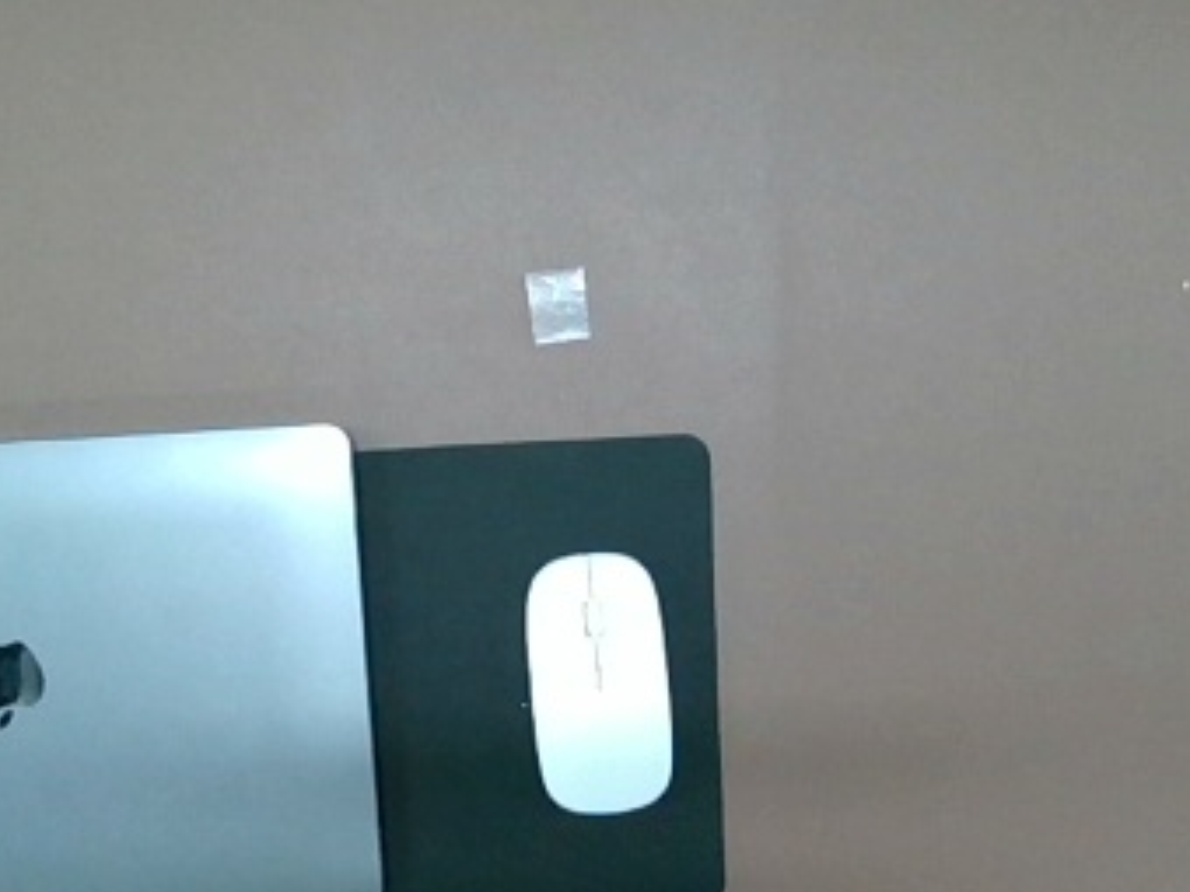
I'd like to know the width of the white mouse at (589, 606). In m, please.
0.059 meters
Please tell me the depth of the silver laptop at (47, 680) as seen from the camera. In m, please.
0.581 meters
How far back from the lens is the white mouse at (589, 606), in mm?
583 millimeters
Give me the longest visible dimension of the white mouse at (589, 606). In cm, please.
11.3 centimeters
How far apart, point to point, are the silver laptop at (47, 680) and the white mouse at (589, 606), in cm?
23.5 centimeters
